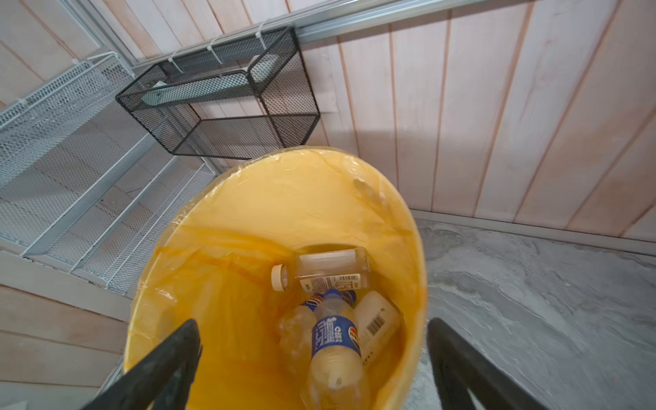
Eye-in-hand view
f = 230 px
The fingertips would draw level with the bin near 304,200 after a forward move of 22.5 centimetres.
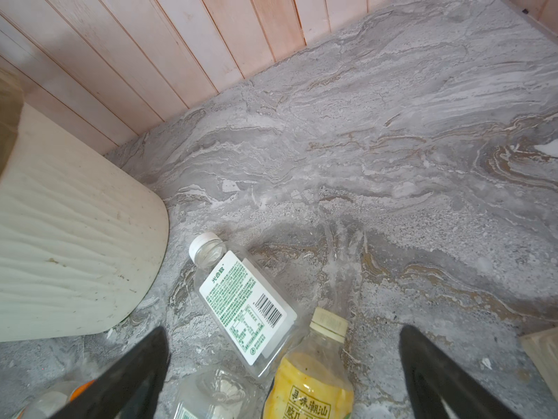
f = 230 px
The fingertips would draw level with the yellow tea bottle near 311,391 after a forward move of 2.9 centimetres.
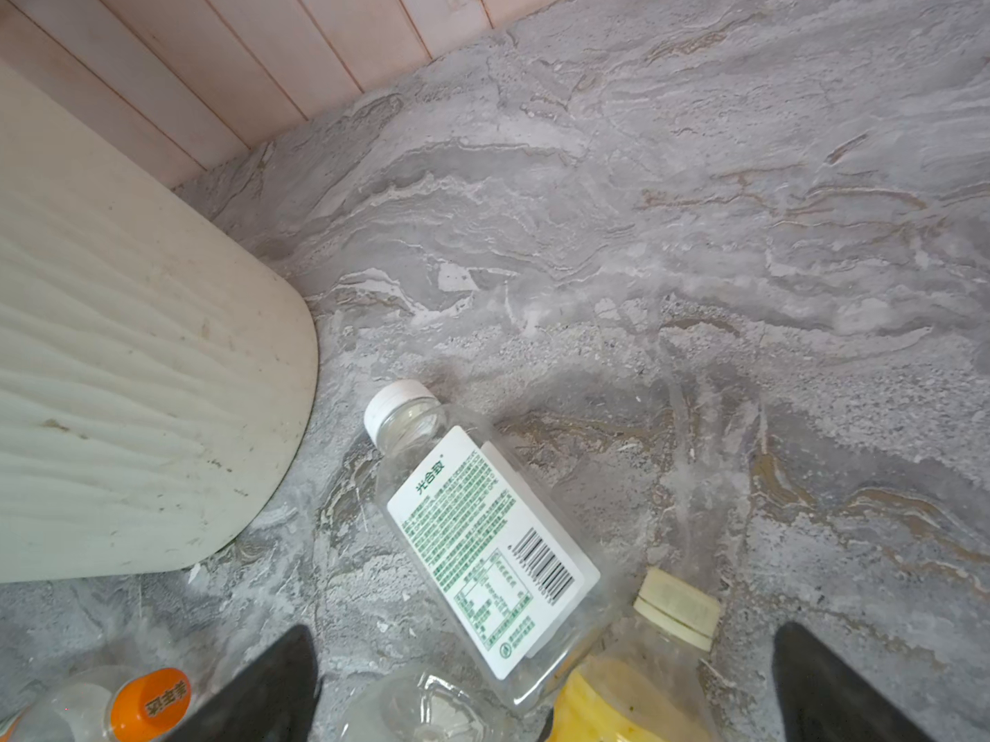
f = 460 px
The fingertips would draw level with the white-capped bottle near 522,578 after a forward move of 7.8 centimetres.
